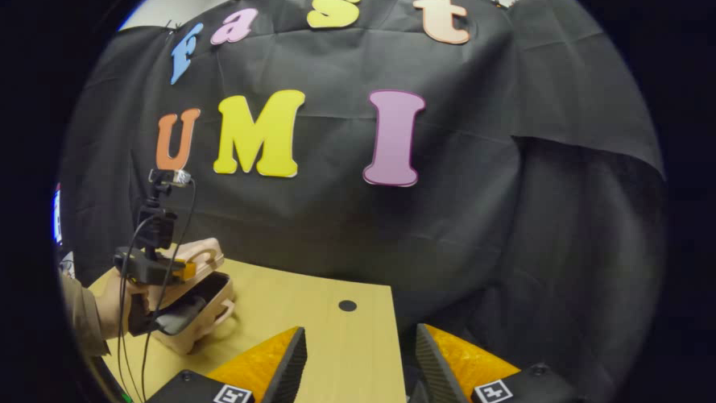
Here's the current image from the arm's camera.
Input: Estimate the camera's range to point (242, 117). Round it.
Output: 0.77 m
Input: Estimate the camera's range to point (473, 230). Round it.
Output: 0.77 m
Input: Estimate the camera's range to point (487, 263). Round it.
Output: 0.79 m
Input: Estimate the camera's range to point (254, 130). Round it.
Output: 0.77 m
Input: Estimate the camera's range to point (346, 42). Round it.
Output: 0.71 m
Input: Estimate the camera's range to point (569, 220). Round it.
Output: 0.53 m
